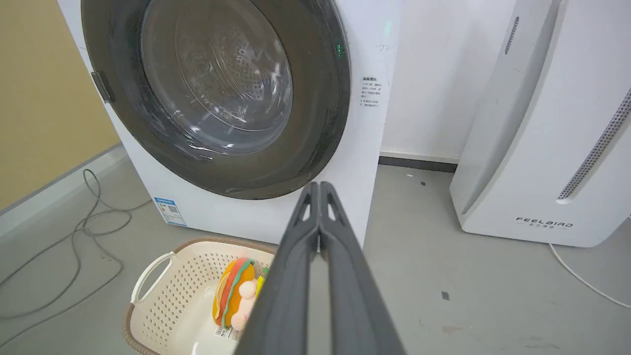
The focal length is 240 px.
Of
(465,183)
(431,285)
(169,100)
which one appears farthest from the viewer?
(465,183)

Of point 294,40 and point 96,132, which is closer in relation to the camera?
point 294,40

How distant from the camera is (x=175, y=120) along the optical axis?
52.1 centimetres

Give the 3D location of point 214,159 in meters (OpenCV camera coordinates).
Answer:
(-0.213, -0.031, 0.519)

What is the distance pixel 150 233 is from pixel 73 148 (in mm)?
553

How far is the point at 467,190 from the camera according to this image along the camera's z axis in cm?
72.5

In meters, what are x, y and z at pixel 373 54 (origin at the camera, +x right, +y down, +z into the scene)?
(0.086, -0.173, 0.351)

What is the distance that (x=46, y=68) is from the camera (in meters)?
0.81

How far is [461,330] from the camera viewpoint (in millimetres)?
527

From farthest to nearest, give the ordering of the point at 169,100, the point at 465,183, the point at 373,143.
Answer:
the point at 465,183
the point at 169,100
the point at 373,143

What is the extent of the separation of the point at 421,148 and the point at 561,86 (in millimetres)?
521

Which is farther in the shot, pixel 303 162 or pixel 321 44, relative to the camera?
pixel 303 162

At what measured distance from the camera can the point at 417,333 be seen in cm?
52.6

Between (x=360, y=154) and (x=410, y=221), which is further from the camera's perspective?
(x=410, y=221)

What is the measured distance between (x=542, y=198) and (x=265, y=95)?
2.336 feet

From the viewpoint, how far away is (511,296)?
0.58 metres

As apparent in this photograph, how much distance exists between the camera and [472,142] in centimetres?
70.7

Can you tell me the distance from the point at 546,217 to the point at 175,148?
0.94 metres

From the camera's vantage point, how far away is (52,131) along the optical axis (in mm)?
861

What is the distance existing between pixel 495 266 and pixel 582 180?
293 mm

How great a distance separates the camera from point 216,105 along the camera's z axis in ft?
1.70

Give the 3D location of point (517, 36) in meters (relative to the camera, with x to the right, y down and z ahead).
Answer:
(0.447, -0.302, 0.512)

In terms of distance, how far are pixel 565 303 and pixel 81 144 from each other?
5.510ft
